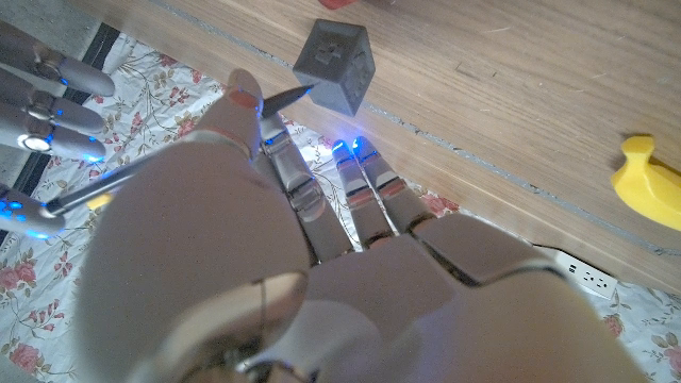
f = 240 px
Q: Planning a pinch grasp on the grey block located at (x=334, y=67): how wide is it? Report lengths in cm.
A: My estimate is 7cm.
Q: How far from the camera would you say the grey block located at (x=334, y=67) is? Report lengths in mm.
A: Close to 212mm.
